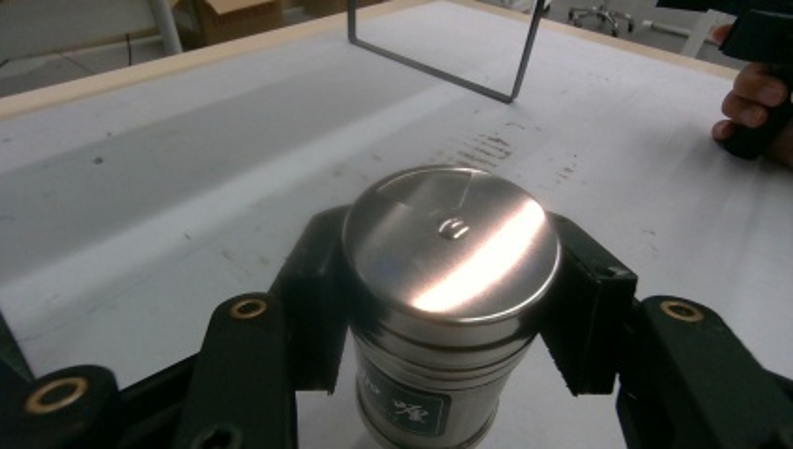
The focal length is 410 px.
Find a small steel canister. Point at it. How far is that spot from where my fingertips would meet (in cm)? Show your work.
Where the fingertips would meet: pixel (431, 252), depth ≈ 11.4 cm
Small steel canister: pixel (449, 242), depth ≈ 6.5 cm
Ahead = object depth - fingertip depth = 6.5 - 11.4 = -4.9 cm
Right of the fingertips ≈ -0.1 cm
Down from the fingertips ≈ -0.5 cm
Straight-line distance = √(ahead² + right² + down²) = √((-4.9)² + (-0.1)² + (-0.5)²) = 4.9 cm
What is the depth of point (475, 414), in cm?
8.3
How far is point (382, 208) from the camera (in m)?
0.070
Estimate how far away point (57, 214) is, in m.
0.215
